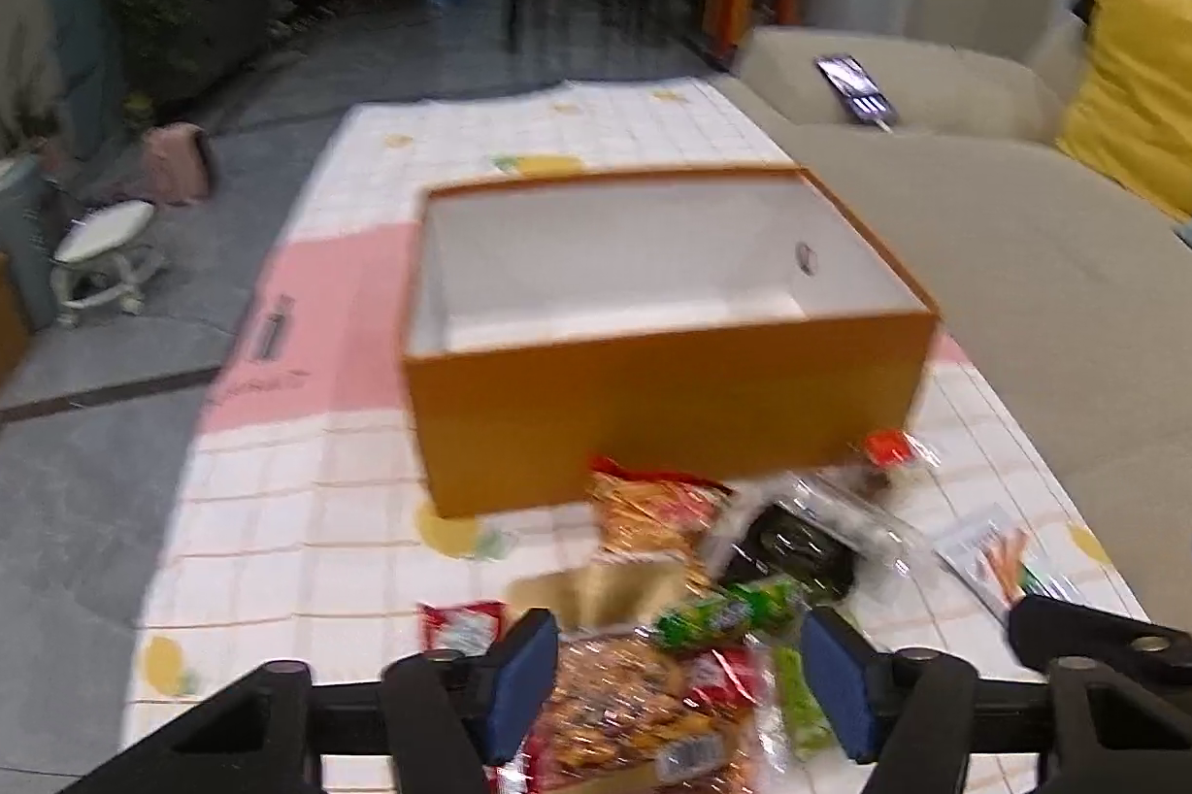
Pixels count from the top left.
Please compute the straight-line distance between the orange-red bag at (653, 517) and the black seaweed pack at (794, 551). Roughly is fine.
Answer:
8 cm.
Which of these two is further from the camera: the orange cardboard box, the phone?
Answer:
The phone.
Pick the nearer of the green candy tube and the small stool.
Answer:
The green candy tube.
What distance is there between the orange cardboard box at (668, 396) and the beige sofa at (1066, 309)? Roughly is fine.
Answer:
50 cm.
